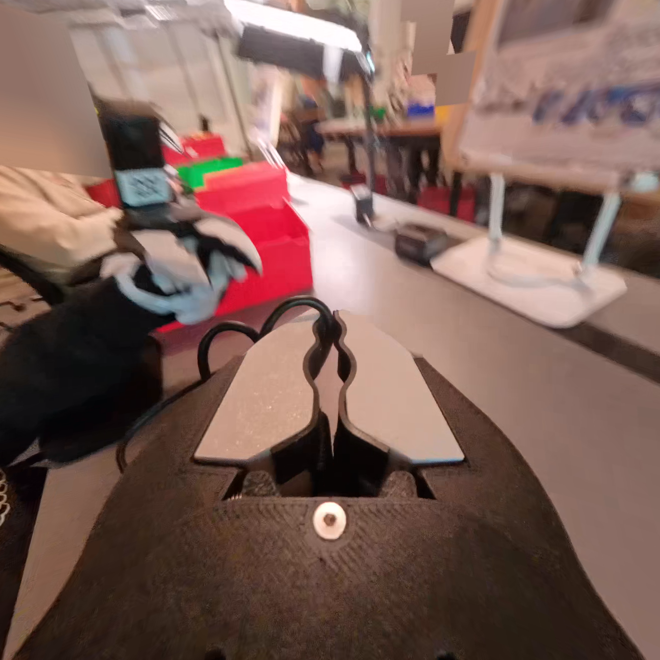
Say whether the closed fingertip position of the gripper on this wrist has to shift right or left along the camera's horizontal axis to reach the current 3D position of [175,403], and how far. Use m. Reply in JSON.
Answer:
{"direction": "left", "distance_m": 0.186}

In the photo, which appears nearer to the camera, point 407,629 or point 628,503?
point 407,629

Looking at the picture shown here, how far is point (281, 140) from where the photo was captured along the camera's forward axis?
13.636 ft

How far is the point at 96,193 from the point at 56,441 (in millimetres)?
1073

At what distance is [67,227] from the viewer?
721 millimetres

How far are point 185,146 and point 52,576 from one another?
2053mm

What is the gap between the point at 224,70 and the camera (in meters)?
4.634

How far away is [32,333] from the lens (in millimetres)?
289

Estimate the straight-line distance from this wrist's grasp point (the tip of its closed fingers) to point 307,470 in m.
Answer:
0.175

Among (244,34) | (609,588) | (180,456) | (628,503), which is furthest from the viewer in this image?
(244,34)

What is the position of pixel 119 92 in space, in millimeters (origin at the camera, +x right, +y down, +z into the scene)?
(-3421, -3868, 4506)

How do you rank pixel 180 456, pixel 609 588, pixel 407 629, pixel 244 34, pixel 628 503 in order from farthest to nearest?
pixel 244 34
pixel 628 503
pixel 609 588
pixel 180 456
pixel 407 629

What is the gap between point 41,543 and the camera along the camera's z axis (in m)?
0.238

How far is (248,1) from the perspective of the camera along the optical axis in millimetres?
605

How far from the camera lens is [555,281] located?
40.2cm

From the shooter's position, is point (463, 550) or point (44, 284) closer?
point (463, 550)

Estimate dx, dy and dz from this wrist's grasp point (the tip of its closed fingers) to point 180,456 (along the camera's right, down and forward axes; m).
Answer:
(-0.034, 0.038, -0.081)

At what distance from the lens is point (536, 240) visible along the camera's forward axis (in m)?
1.819

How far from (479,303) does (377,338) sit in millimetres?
353

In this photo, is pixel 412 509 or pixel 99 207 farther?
pixel 99 207

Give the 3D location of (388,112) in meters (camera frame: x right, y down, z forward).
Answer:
(0.488, -1.795, 2.290)

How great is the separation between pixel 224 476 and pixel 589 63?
45.5cm

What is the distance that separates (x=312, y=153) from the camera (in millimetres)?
4104

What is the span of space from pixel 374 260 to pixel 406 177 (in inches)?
100.01

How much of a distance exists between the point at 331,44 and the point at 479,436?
86.2 cm

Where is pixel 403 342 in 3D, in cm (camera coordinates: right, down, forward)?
(9.5, 1.6, 35.8)

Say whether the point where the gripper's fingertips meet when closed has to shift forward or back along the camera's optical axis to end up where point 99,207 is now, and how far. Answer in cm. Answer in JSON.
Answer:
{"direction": "forward", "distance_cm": 75.4}
